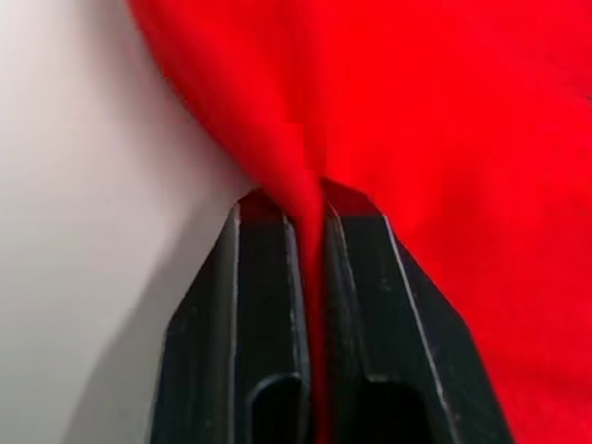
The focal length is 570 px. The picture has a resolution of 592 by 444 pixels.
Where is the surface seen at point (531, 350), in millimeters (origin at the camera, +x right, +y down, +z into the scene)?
(38, 21, 96)

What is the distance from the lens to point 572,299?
4.06 inches

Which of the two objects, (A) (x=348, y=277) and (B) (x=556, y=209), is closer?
(A) (x=348, y=277)

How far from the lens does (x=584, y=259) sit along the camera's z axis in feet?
0.356

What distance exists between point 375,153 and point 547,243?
0.036 metres

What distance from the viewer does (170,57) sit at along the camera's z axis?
0.326 ft

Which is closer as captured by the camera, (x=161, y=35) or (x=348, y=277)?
(x=348, y=277)

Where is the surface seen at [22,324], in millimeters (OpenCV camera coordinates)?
(-40, 15, 80)

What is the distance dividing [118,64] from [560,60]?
105 millimetres

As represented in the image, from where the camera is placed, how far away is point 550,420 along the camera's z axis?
0.090m

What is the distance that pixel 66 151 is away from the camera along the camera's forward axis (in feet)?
0.310

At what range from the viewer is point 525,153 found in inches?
4.47

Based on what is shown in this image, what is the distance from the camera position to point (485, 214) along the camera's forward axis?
0.103m

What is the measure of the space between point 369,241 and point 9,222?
5.7cm

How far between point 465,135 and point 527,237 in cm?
2.2

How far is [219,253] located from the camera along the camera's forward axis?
0.072 m

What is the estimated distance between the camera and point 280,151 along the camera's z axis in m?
0.087

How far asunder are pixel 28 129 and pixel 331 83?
0.054 m

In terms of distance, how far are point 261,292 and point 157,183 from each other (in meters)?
0.040

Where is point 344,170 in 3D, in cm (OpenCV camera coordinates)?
(0.8, -0.9, 9.6)
